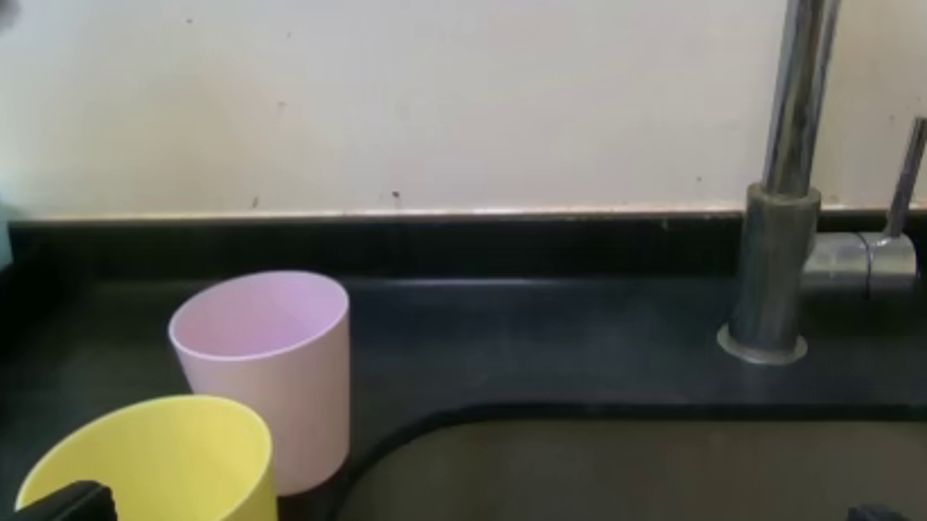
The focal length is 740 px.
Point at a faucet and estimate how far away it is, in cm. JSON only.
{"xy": [795, 260], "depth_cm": 38.4}
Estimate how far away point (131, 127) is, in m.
0.487
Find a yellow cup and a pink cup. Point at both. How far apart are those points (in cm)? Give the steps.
Yellow cup: at (179, 449), depth ≈ 26.4 cm
Pink cup: at (258, 328), depth ≈ 34.7 cm
Offset in the image plane ≈ 3.8 cm
Depth offset = 34.7 - 26.4 = 8.3 cm
Distance = √(offset in the image plane² + depth offset²) = √(3.8² + 8.3²) = 9.1 cm
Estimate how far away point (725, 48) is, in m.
0.444
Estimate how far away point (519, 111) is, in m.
0.467
